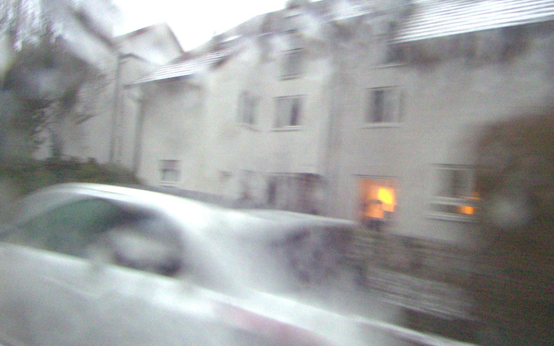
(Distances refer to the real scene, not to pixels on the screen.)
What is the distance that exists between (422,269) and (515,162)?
1.59 meters

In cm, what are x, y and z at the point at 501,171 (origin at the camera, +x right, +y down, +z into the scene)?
(275, -1, 463)

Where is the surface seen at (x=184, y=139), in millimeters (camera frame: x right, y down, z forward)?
(-3064, -1037, 12494)

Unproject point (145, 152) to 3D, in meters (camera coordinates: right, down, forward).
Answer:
(-4.74, -0.71, 13.51)

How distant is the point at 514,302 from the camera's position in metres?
3.92

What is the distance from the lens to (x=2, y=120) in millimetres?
14035

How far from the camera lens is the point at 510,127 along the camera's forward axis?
5.10 m

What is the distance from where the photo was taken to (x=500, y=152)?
14.7 feet

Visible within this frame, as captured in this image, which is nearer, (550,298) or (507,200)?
(550,298)

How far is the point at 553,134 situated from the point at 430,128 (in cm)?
402

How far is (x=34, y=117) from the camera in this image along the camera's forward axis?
14.7 meters

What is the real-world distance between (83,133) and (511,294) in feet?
65.7

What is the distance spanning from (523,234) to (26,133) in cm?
1627

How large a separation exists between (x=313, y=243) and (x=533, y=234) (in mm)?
3605

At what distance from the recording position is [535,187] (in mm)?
4287

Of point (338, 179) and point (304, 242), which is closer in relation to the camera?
point (304, 242)

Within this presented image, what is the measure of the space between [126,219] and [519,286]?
3969mm

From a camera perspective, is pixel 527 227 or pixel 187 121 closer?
pixel 527 227

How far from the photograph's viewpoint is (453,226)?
26.1 feet

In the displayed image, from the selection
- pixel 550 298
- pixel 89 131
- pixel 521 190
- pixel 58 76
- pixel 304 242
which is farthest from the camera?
pixel 89 131

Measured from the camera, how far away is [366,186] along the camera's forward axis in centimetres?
1246

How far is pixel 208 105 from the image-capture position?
1228 cm

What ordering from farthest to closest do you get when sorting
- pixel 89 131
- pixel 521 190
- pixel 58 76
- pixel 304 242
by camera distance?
pixel 89 131 > pixel 58 76 > pixel 521 190 > pixel 304 242
